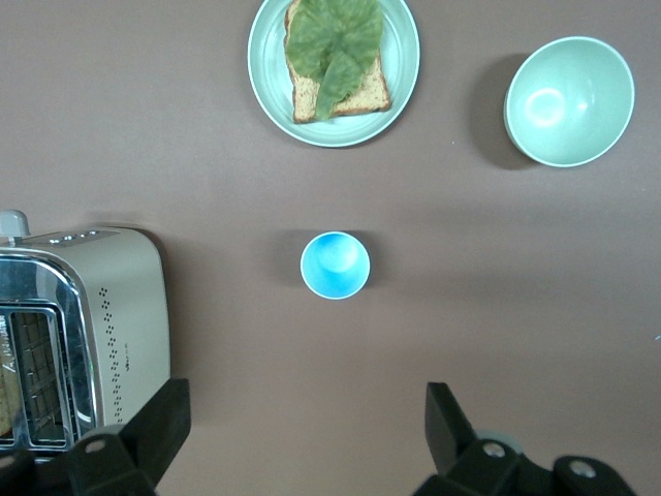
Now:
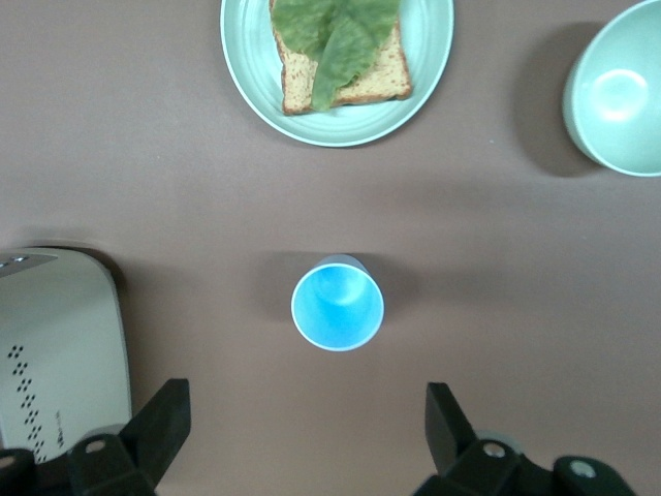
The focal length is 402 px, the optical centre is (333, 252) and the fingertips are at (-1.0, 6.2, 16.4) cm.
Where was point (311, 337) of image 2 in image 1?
[316, 290]
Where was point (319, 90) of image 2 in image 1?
[321, 104]
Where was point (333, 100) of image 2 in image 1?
[331, 112]
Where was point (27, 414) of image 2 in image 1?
[110, 351]
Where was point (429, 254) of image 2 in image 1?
[406, 230]
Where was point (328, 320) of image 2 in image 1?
[329, 279]
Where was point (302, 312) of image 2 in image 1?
[309, 271]
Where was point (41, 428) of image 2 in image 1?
[118, 364]
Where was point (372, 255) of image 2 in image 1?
[362, 232]
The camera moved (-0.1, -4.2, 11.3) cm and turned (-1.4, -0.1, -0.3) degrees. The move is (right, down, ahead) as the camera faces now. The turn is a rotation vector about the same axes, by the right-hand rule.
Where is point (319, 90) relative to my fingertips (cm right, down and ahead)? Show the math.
In image 1: (321, 104)
Lens distortion: small
Corrected for the turn = (321, 104) rotated by (1.4, 0.1, 0.3) degrees = (322, 93)
Disparity in x = 322 - 319 = 3 px, too small to triangulate
Depth by eye: about 34.0 cm
Right of the camera = (x - centre x) * depth / focal length = (319 - 333) * 34.0 / 402 = -1.2 cm
Down from the camera = (y - centre y) * depth / focal length = (90 - 252) * 34.0 / 402 = -13.7 cm
From the fingertips = (right, down, depth) - fingertips = (-1.2, -13.7, 34.0) - (-1.0, 6.2, 16.4) = (-0.2, -19.9, 17.6) cm
Would the fingertips close on that exact spot? no
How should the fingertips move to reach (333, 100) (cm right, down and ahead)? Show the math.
In image 1: (331, 112)
Lens distortion: small
Corrected for the turn = (331, 112) rotated by (1.4, 0.1, 0.3) degrees = (332, 101)
Disparity in x = 332 - 333 = -1 px, too small to triangulate
Depth by eye: about 34.8 cm
Right of the camera = (x - centre x) * depth / focal length = (333 - 333) * 34.8 / 402 = 0.0 cm
Down from the camera = (y - centre y) * depth / focal length = (100 - 252) * 34.8 / 402 = -13.2 cm
From the fingertips = (right, down, depth) - fingertips = (0.0, -13.2, 34.8) - (-1.0, 6.2, 16.4) = (1.0, -19.4, 18.4) cm
Would the fingertips close on that exact spot? no
